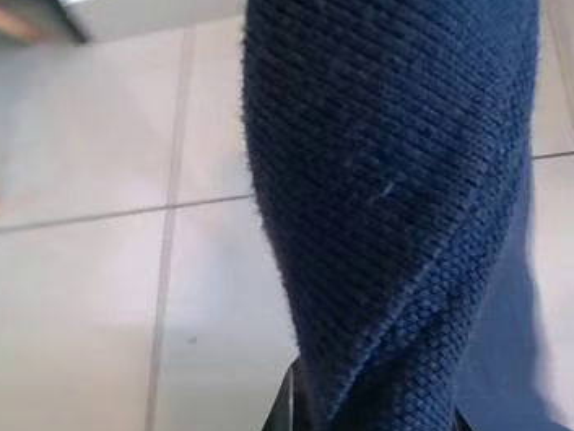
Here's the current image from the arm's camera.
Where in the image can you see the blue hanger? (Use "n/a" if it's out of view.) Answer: n/a
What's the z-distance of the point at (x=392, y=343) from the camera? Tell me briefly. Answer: The camera is 6.2 centimeters from the point at (x=392, y=343).
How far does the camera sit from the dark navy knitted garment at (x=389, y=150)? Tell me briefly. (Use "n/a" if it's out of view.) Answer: 6.0 centimeters.
